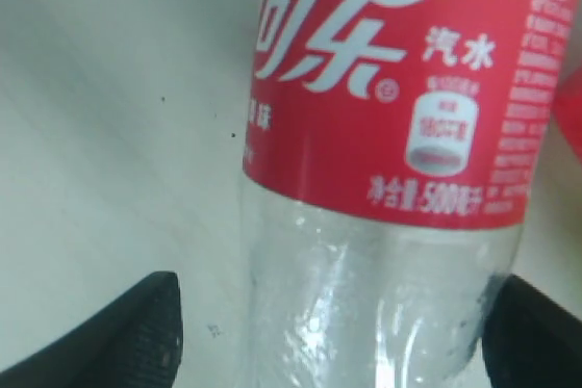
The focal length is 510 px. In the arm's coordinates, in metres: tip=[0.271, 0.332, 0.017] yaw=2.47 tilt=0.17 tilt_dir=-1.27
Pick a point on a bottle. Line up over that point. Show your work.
Bottle: pixel (406, 78)
Where the gripper would land: (329, 303)
Gap right in the image ≈ 0.014 m
Gap up in the image ≈ 0.055 m
Image right, in the arm's axes = (cos(yaw), sin(yaw)) = (cos(2.47), sin(2.47)) = (-0.783, 0.622)
Image up, in the arm's axes = (-sin(yaw), cos(yaw)) = (-0.622, -0.783)
Move = gap right * image right + gap up * image up = 0.014 * (-0.783, 0.622) + 0.055 * (-0.622, -0.783) = (-0.045, -0.034) m
New position = tip + move = (0.271, 0.332) + (-0.045, -0.034) = (0.226, 0.298) m
Distance to move = sqrt((-0.045)^2 + (-0.034)^2) = 0.056 m
Already lined up (within 0.02 m)? 0.056 >= 0.02, so no
